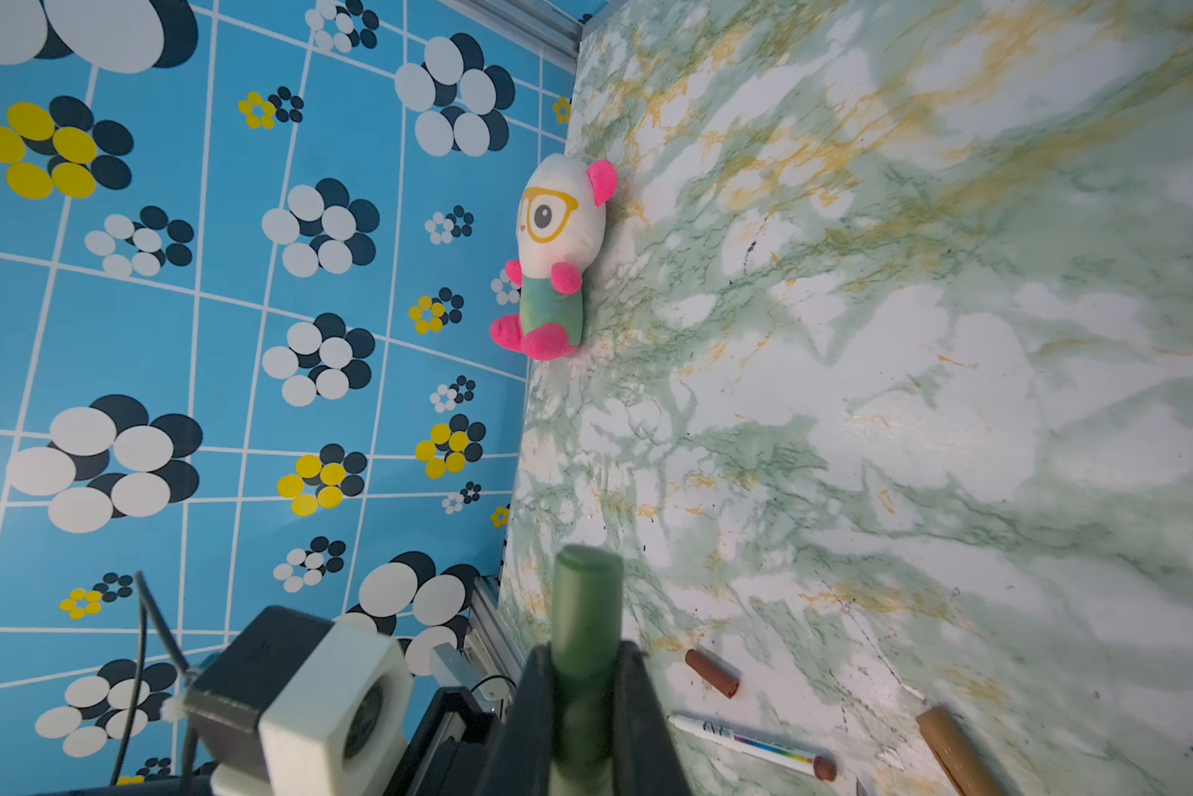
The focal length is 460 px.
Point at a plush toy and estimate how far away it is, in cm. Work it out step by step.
Pixel: (562, 206)
Edge pixels: (518, 247), (589, 264)
Apparent size = √((589 - 518)² + (264 - 247)²) = 73 px
True size ≈ 7.5 cm
Distance = focal length · true size / apparent size = 460 · 7.5 / 73 = 47.3 cm
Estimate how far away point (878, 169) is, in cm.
25.8
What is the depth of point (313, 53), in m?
0.49
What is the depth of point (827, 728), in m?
0.26
